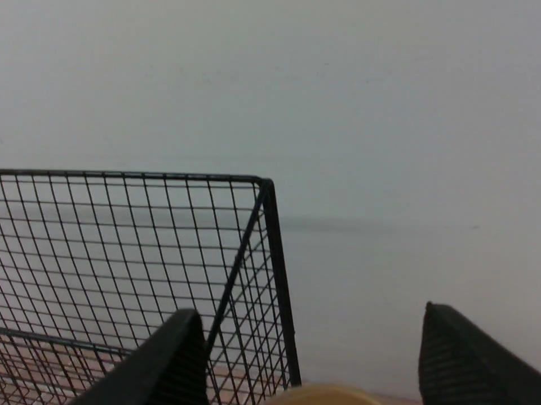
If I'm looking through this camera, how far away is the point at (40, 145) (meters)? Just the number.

0.439

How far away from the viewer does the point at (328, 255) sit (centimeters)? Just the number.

37.3

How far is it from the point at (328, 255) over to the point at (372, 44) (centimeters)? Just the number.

15.3

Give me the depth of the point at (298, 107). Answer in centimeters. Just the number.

33.1

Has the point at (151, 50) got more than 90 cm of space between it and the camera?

No

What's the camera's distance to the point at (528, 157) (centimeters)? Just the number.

28.7

